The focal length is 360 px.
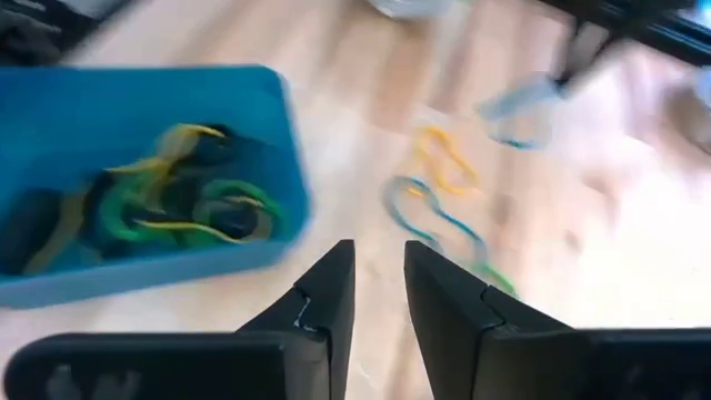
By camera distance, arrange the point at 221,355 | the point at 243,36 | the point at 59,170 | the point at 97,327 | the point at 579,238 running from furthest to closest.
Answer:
the point at 243,36, the point at 579,238, the point at 59,170, the point at 97,327, the point at 221,355

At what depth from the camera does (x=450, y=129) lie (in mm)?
344

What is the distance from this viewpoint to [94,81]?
0.711ft

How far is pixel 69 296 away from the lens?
19.7cm

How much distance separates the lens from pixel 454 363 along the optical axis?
0.069 m

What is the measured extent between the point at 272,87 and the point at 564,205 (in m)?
0.274

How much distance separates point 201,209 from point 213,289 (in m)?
0.052

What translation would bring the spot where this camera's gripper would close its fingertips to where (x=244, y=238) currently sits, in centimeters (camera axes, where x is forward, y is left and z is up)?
(12.2, 7.9, -0.7)

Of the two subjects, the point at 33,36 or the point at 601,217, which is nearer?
the point at 33,36

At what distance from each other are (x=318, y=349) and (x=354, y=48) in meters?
0.361

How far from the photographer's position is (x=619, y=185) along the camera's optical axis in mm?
357

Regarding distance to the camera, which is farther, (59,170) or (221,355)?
(59,170)

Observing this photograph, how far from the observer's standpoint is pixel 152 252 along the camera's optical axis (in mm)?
231

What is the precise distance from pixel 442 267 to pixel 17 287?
188 millimetres

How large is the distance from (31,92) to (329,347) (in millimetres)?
255

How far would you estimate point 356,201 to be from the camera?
285 mm

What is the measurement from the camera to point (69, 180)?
9.53 inches

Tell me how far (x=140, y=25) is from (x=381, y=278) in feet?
1.013

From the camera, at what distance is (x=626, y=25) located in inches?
8.33

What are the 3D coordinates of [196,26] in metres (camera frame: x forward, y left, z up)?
(0.339, 0.147, 0.162)

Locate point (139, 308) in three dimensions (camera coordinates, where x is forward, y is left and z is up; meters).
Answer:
(0.218, 0.129, -0.067)

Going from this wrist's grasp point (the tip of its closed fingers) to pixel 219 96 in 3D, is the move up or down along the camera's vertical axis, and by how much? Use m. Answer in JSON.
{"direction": "up", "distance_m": 0.089}

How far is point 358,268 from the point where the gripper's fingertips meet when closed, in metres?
0.154

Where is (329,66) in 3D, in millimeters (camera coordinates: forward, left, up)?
(350, 23, 128)

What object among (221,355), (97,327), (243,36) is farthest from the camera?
(243,36)

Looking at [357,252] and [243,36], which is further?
[243,36]

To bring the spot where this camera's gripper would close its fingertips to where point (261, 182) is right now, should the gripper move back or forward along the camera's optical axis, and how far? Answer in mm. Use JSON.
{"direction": "forward", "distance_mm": 133}
